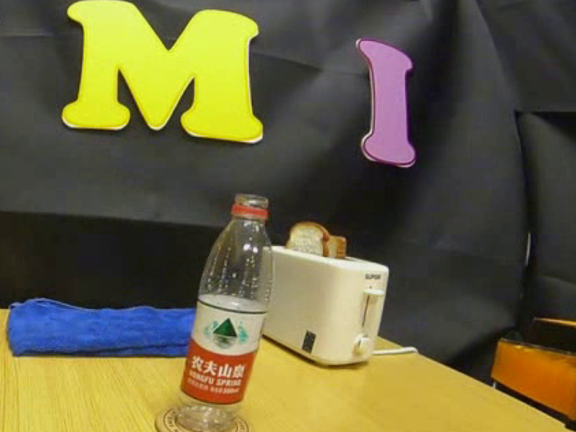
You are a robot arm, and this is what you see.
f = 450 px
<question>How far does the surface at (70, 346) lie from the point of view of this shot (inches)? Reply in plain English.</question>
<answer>The surface at (70, 346) sits 16.5 in from the camera.</answer>
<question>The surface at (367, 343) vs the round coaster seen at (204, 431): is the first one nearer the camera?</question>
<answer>nope</answer>
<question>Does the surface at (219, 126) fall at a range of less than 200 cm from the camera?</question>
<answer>yep</answer>
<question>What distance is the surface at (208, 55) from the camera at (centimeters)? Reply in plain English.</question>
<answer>The surface at (208, 55) sits 72.8 cm from the camera.</answer>
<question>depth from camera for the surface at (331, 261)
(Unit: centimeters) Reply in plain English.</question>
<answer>The surface at (331, 261) lies at roughly 59.0 cm from the camera.</answer>
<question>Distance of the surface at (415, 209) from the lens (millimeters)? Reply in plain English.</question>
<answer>The surface at (415, 209) has a depth from the camera of 897 mm.</answer>
